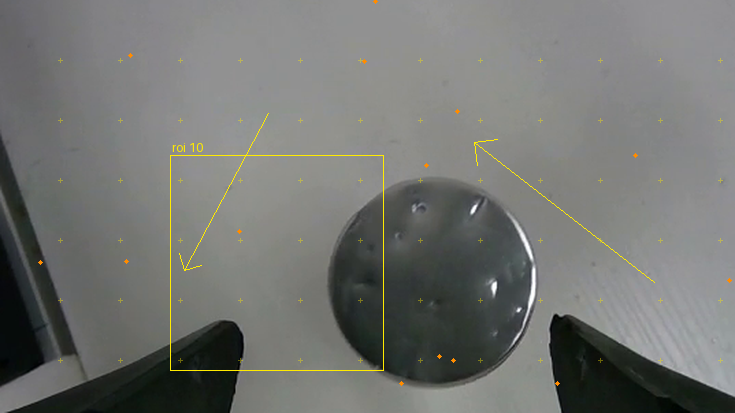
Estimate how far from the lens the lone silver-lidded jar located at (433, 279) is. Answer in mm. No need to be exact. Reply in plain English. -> 144 mm from the camera.
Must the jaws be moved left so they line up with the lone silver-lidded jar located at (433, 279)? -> no
